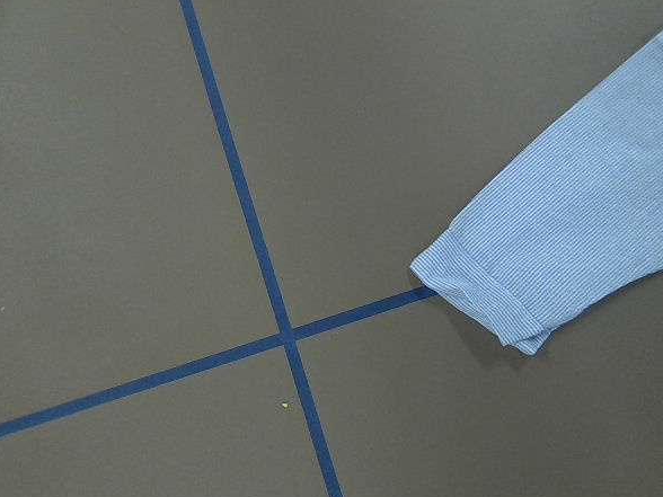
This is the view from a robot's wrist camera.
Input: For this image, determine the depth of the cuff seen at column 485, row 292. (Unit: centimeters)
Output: 40.8 centimeters.
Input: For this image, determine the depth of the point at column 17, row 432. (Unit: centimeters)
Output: 42.3 centimeters.
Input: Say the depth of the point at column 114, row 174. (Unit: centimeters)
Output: 44.7 centimeters.
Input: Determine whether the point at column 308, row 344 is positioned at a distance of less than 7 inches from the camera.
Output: No.
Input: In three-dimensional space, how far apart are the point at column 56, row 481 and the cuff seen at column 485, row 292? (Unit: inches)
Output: 14.5 inches.
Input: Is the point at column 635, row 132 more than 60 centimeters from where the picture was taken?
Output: No.
